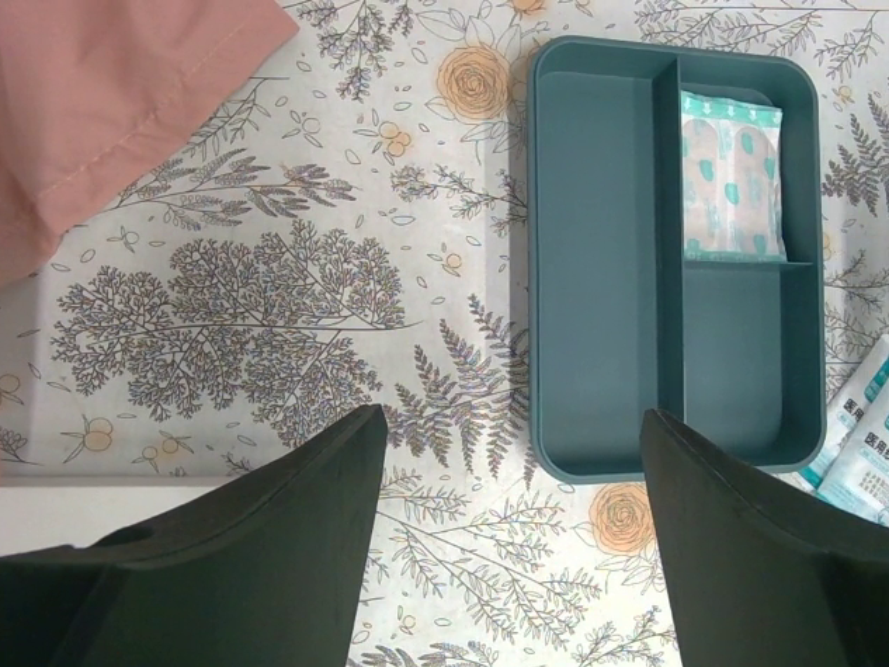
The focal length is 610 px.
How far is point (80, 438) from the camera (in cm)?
26.8
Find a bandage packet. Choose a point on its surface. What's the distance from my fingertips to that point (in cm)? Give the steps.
Where the fingertips would meet: at (515, 419), depth ≈ 14.9 cm
Bandage packet: at (729, 127), depth ≈ 33.1 cm
Ahead = object depth - fingertip depth = 33.1 - 14.9 = 18.2 cm
Right of the fingertips ≈ 11.6 cm
Down from the fingertips ≈ -13.8 cm
Distance = √(ahead² + right² + down²) = √(18.2² + 11.6² + (-13.8)²) = 25.6 cm
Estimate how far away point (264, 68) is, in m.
0.288
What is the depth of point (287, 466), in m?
0.102
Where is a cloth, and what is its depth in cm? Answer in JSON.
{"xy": [80, 83], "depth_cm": 26.2}
